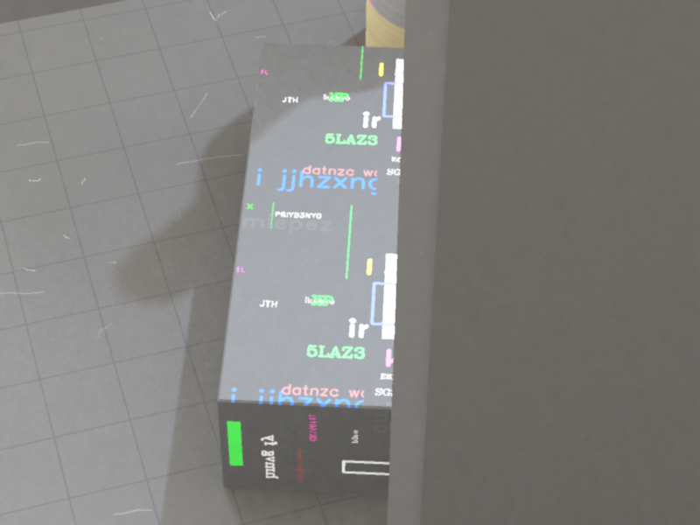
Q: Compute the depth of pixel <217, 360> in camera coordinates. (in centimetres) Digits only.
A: 86.3
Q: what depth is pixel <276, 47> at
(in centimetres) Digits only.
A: 91.5
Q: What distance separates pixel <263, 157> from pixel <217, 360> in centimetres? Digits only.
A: 9.4
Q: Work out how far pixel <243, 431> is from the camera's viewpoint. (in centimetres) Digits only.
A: 78.5
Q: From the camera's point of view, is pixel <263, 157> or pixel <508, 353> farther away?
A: pixel <263, 157>
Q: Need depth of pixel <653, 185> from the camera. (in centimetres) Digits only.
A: 42.4
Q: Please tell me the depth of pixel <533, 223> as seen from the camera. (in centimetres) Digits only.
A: 43.6
